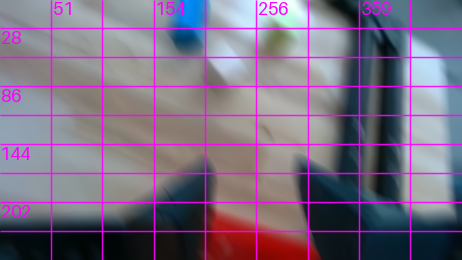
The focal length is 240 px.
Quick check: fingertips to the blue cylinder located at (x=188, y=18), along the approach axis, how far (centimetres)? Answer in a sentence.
Along the gripper's pointing direction, the blue cylinder located at (x=188, y=18) lies ahead of the fingertips by 15.2 cm.
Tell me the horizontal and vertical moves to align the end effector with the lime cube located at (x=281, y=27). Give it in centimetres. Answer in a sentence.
To point right at the lime cube located at (x=281, y=27), I need to shift 3.9 cm to the right and 7.1 cm up.
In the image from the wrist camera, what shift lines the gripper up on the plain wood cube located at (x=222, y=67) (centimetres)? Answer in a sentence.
To face the plain wood cube located at (x=222, y=67) head-on, the hand should translate 2.4 cm to the left and 3.4 cm up.
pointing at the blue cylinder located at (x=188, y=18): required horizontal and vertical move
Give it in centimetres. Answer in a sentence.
In the wrist camera view, aligning the jaws with the blue cylinder located at (x=188, y=18) takes a move of 5.7 cm to the left and 7.7 cm up.
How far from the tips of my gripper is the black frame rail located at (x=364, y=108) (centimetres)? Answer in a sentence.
Right now, the black frame rail located at (x=364, y=108) is 23.1 cm from the gripper tips.
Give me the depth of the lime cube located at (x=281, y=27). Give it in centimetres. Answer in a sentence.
The lime cube located at (x=281, y=27) is at a depth of 26.1 cm.
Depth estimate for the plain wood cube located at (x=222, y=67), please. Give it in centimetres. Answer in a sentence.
In camera coordinates, the plain wood cube located at (x=222, y=67) has a depth of 21.9 cm.
